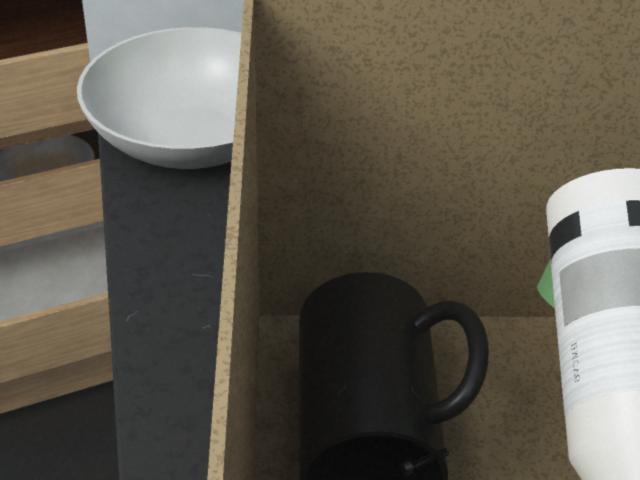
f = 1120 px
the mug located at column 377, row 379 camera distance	540 millimetres
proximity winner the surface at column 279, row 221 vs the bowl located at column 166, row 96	the surface at column 279, row 221
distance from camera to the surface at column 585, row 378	433 millimetres
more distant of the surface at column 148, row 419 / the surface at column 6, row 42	the surface at column 6, row 42
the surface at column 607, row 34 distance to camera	555 millimetres
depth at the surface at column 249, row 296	509 millimetres
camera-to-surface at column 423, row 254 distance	647 millimetres
